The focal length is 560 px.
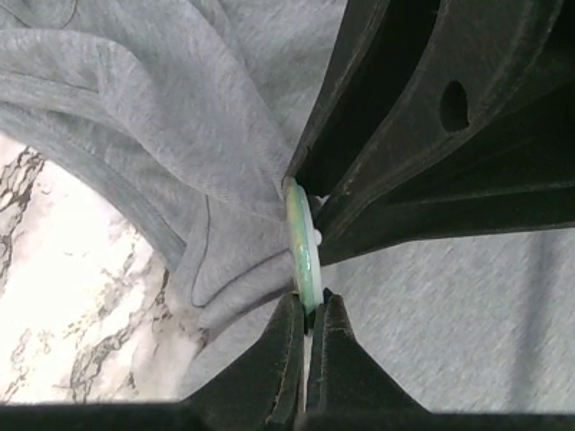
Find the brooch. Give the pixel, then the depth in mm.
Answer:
(300, 229), 140 mm

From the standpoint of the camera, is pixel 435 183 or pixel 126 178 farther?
pixel 126 178

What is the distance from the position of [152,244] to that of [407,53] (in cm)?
17.9

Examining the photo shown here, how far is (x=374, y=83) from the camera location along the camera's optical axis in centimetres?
13.0

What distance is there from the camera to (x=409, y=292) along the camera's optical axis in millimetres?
292

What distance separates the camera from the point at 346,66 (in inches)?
5.02

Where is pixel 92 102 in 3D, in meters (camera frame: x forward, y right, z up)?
(0.243, -0.080, 0.047)

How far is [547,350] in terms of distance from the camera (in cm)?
30.8

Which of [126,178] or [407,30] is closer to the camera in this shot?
[407,30]

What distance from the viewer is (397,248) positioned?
290mm

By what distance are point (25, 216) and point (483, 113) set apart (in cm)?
23.0

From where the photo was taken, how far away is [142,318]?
27.1cm

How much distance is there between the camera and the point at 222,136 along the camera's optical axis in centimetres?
20.8

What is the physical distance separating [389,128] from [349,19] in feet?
0.097

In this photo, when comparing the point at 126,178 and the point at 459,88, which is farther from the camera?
the point at 126,178

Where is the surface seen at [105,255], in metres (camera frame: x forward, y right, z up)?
(0.268, -0.084, -0.019)

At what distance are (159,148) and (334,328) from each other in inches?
4.75

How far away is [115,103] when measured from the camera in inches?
8.95
